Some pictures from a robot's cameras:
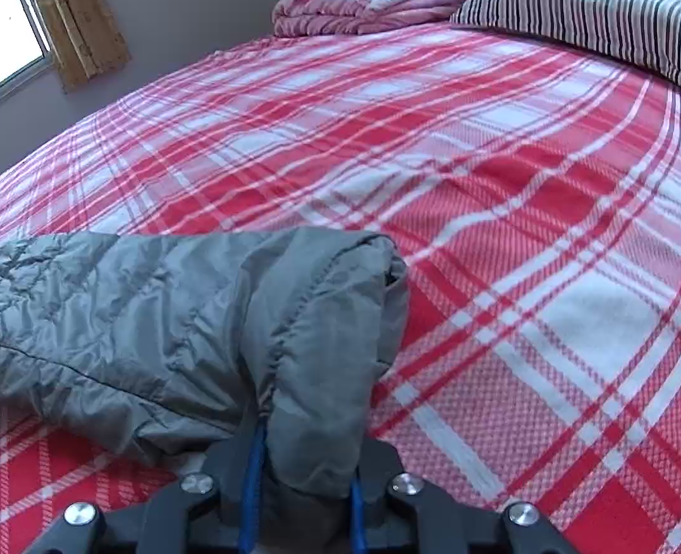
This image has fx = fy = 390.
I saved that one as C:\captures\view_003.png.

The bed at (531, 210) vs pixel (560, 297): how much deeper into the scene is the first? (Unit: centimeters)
approximately 4.8 cm
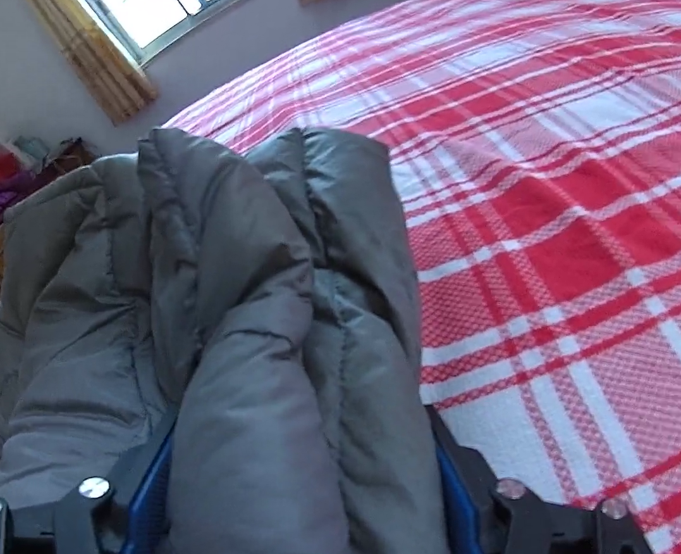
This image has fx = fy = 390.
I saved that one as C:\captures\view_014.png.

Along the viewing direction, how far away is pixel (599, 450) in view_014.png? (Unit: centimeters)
approximately 9.8 cm
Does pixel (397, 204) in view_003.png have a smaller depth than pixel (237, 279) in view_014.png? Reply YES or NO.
NO
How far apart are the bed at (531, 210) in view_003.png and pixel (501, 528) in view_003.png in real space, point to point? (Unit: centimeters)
approximately 19.3 cm
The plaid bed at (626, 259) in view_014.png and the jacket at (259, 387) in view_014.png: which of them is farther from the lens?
the plaid bed
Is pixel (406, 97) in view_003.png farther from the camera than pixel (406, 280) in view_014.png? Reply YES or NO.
YES
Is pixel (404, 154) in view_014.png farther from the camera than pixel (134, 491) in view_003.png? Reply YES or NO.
YES
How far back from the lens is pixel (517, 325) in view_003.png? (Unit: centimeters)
approximately 15.8 cm
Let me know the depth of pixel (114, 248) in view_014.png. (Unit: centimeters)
approximately 15.7 cm
